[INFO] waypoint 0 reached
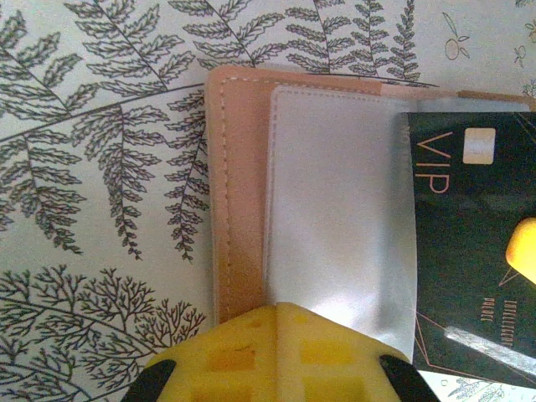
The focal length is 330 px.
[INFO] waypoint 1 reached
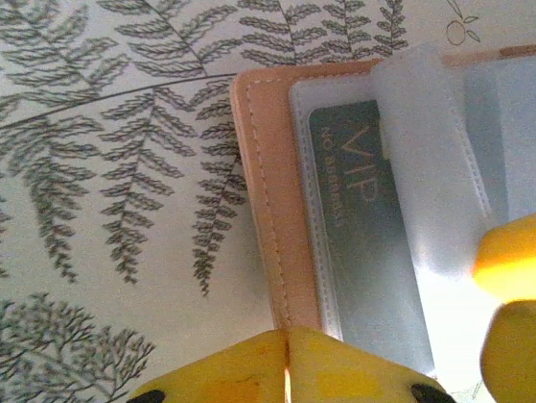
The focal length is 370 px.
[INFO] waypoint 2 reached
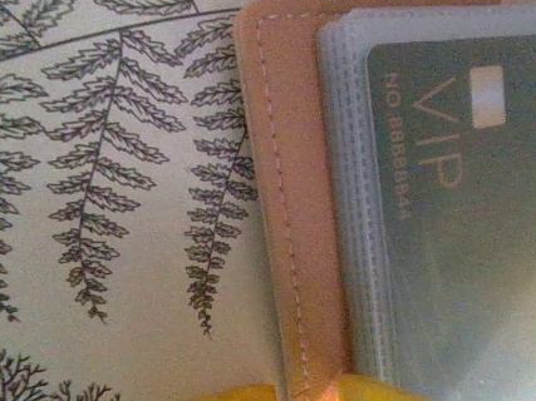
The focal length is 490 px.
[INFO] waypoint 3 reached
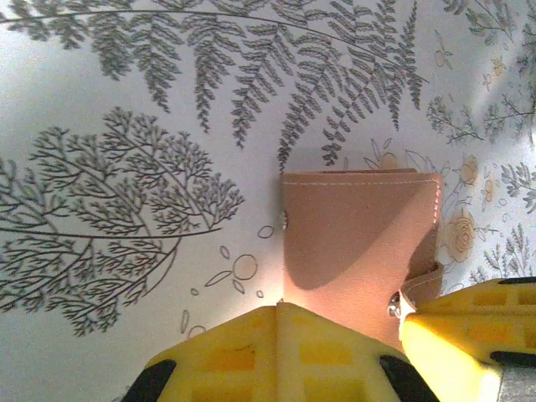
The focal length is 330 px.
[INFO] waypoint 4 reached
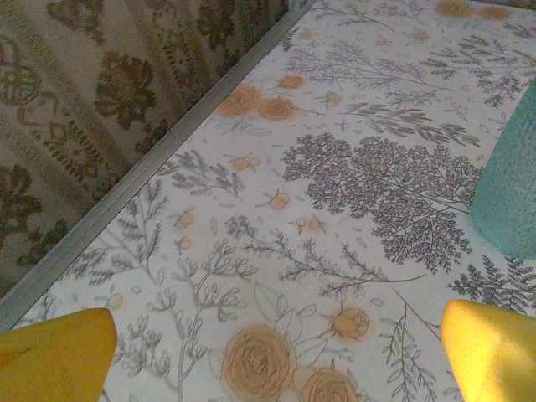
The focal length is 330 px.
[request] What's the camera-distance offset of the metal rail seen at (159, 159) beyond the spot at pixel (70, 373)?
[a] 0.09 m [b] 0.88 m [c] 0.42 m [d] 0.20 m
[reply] d
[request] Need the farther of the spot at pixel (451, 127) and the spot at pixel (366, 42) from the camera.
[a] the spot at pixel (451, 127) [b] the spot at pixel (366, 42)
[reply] b
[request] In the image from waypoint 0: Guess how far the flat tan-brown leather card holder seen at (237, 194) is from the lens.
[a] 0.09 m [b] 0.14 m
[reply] a
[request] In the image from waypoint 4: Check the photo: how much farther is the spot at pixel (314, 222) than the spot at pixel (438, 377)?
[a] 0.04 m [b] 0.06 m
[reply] b
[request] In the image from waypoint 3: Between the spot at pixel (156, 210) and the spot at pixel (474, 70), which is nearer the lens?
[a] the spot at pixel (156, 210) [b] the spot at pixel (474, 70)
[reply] a
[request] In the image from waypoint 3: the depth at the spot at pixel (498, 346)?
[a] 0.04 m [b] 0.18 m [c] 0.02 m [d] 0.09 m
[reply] d
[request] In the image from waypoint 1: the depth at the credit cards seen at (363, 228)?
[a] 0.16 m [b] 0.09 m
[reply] b
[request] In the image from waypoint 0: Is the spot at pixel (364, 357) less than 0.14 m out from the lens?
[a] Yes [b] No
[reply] a
